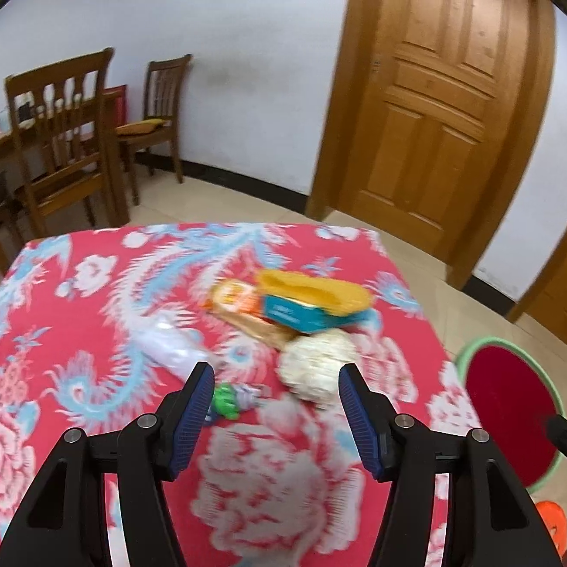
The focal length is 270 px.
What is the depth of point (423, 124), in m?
1.03
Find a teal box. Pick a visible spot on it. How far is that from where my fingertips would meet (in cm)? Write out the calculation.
Where the fingertips would meet: pixel (278, 368), depth: about 13.1 cm
Teal box: pixel (302, 317), depth: about 19.4 cm
Forward = object depth - fingertip depth = 19.4 - 13.1 = 6.3 cm
Right of the fingertips: about 1.7 cm
Down from the fingertips: about -2.1 cm
Distance = sqrt(forward^2 + right^2 + down^2) = sqrt(6.3^2 + 1.7^2 + (-2.1)^2) = 6.9 cm
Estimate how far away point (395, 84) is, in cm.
95.9
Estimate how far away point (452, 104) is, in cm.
86.6
